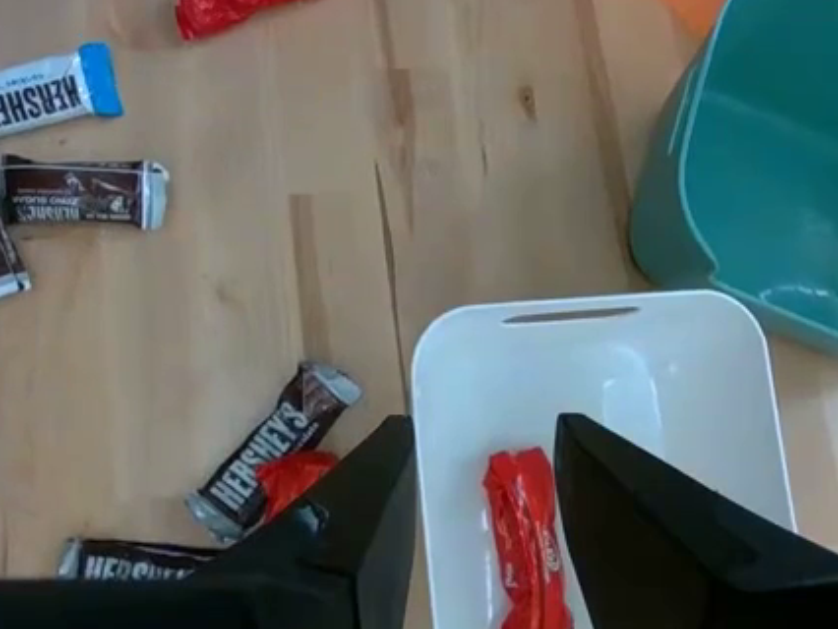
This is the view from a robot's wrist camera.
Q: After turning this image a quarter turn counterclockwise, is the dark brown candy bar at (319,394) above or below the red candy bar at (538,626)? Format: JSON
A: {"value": "below"}
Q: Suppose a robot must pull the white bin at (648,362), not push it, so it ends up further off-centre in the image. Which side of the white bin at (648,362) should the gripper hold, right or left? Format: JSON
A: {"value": "right"}
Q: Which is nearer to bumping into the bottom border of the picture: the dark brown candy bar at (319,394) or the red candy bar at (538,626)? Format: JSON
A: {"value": "the red candy bar"}
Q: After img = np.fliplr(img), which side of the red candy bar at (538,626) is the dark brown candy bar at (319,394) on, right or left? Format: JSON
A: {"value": "right"}
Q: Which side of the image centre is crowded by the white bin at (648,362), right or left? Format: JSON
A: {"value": "right"}
